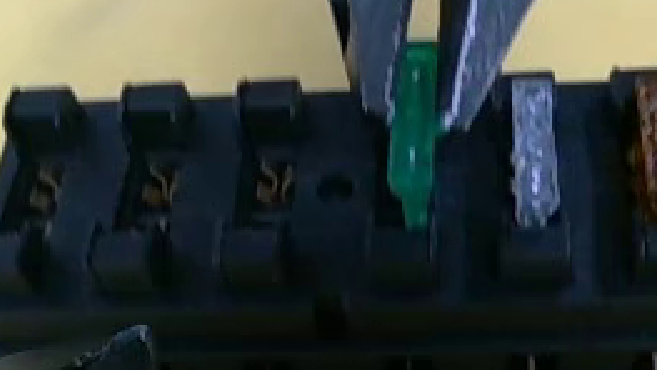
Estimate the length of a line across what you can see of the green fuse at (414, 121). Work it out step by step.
True span: about 2.0 cm
Edge pixels: (406, 223), (422, 41)
Span in pixels = sqrt((422 - 406)^2 + (223 - 41)^2) = 183 px
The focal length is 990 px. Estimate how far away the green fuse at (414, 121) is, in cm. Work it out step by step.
Distance from the camera = focal length * true span / span in pixels = 990 * 2.0 / 183 = 10.8 cm
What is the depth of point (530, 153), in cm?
11.3
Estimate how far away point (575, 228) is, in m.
0.116
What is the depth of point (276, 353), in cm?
11.6
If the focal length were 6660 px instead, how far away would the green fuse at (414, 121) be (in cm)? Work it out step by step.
Distance from the camera = focal length * true span / span in pixels = 6660 * 2.0 / 183 = 72.8 cm
